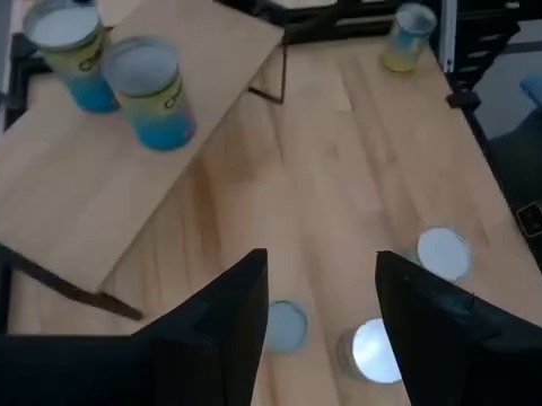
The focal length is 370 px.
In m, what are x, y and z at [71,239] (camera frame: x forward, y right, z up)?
(0.369, -0.194, -0.036)

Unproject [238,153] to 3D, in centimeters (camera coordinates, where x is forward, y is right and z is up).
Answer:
(58.3, -5.0, 7.7)

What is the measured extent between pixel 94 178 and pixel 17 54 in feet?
1.324

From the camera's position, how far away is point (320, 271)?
1.655 ft

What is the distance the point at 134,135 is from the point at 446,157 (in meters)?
0.472

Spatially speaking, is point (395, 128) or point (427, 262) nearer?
point (427, 262)

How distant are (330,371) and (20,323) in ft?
1.289

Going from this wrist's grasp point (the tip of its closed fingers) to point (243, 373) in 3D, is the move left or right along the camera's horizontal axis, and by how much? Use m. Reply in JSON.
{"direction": "left", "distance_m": 0.023}

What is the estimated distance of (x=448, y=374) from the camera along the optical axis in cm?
6.5

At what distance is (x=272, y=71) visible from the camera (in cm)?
65.3

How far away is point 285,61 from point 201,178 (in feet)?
0.879

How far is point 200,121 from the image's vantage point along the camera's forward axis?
42.9 cm

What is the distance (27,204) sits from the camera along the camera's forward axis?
0.384m

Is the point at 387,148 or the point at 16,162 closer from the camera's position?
the point at 16,162

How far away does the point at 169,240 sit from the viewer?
1.713ft

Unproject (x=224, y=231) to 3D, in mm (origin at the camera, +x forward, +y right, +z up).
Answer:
(528, -66, -41)

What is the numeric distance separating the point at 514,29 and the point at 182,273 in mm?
819

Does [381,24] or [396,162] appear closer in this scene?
[396,162]

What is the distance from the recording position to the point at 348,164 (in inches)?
22.71

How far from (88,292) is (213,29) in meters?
0.358

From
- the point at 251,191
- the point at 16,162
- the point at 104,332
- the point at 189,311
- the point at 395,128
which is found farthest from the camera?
the point at 395,128

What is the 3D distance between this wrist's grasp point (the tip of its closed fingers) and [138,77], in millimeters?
296

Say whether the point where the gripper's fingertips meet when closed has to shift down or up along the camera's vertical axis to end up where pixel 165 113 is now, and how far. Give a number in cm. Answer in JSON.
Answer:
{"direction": "up", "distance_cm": 10.7}

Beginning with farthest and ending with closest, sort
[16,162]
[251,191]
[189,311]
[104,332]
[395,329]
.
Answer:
1. [251,191]
2. [104,332]
3. [16,162]
4. [395,329]
5. [189,311]

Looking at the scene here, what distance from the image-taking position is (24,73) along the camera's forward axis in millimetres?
631

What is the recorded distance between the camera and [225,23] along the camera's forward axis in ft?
1.630

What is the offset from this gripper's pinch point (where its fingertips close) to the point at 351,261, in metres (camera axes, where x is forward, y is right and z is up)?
(0.402, 0.097, -0.062)
